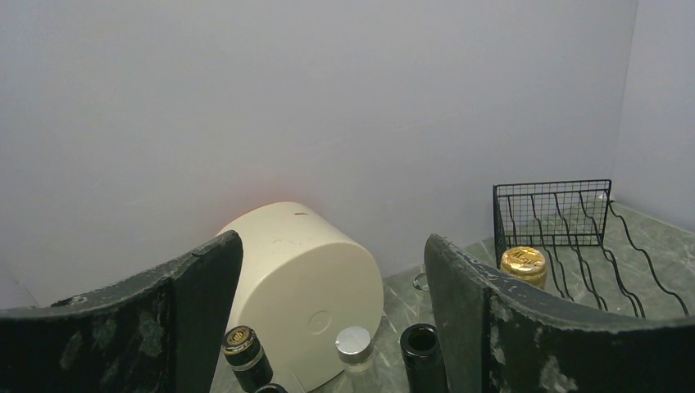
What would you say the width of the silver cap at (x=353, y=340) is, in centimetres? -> approximately 3.1 cm
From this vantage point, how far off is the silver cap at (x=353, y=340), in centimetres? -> approximately 32.0 cm
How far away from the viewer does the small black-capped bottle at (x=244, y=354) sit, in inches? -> approximately 11.1 in
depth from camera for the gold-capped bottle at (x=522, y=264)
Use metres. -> approximately 0.235 m
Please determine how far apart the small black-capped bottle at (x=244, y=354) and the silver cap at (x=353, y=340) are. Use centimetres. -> approximately 9.6 cm
